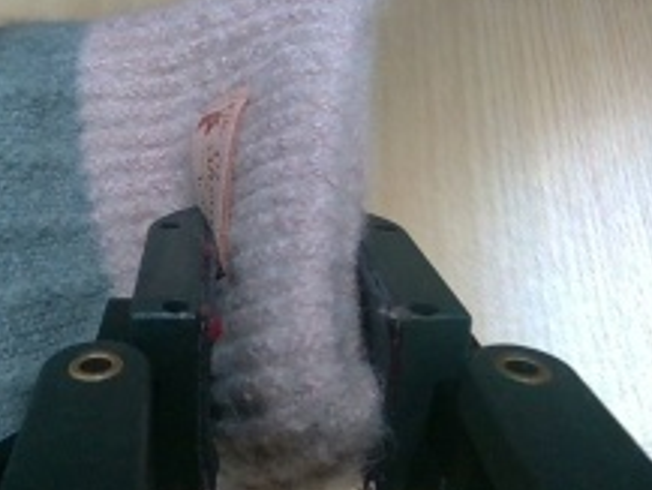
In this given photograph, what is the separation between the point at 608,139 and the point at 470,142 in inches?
1.24

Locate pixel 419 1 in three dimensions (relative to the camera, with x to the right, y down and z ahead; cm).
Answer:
(2.7, -7.2, 20.1)

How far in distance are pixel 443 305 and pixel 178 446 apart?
35mm

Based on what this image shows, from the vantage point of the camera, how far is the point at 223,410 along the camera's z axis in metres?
0.090

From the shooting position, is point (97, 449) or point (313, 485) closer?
point (97, 449)

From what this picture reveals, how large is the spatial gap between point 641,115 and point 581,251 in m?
0.041

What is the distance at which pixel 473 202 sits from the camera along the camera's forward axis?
0.555 ft

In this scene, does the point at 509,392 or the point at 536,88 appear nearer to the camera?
the point at 509,392

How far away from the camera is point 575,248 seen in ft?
0.528

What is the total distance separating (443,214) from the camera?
168 mm

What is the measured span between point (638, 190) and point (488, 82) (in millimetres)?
46

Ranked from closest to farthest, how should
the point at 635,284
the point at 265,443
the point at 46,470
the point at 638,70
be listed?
the point at 46,470 < the point at 265,443 < the point at 635,284 < the point at 638,70

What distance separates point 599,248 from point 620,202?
0.043 feet

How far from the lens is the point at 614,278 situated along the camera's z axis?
15.7cm

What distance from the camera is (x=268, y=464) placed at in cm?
8.9

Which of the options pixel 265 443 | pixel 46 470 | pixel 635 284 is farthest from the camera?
pixel 635 284

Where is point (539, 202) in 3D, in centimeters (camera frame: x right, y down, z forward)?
(5.0, -1.0, 16.7)

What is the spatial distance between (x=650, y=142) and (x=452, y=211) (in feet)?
0.160

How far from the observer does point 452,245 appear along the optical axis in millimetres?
165

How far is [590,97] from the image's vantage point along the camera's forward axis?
17.9 cm

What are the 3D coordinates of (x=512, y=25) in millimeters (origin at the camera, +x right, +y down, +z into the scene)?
(50, -61, 192)

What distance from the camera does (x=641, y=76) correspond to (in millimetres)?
180

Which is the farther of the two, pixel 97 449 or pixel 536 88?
pixel 536 88
